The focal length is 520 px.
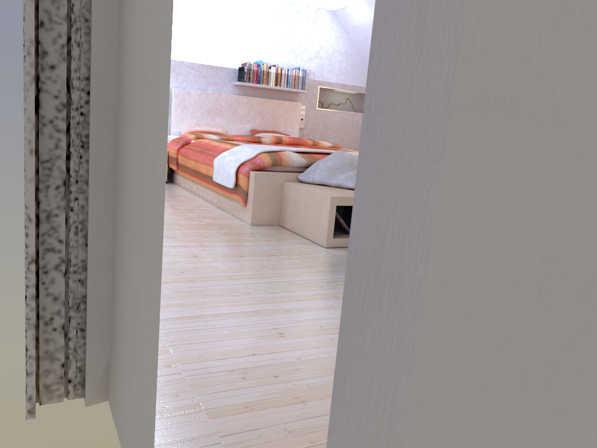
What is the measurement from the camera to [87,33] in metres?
1.08

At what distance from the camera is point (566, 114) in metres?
0.82

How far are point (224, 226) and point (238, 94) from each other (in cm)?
342

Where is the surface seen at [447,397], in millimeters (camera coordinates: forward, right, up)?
(830, 239, -278)

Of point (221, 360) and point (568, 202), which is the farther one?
point (221, 360)

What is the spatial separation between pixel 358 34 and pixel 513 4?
6.33 meters

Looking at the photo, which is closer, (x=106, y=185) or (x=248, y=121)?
(x=106, y=185)

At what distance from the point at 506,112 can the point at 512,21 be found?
0.42 ft

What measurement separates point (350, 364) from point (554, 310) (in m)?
0.37

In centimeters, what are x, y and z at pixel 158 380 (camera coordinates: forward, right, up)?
(133, -36, -40)

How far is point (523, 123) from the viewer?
2.57 ft

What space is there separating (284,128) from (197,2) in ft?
5.83

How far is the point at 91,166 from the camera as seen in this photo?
43.4 inches

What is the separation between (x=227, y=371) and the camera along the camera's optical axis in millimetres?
1413

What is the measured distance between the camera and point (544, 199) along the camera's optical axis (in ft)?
2.75

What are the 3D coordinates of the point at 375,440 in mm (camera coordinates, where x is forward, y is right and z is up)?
(873, 130, -365)

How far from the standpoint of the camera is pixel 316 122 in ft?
22.7

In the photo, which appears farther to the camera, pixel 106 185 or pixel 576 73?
pixel 106 185

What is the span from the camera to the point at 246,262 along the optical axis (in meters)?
2.55

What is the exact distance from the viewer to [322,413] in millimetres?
1247

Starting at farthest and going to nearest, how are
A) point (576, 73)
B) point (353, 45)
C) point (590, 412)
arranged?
point (353, 45), point (590, 412), point (576, 73)

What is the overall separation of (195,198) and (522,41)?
3.87 metres

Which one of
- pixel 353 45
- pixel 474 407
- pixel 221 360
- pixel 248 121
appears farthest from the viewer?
pixel 353 45
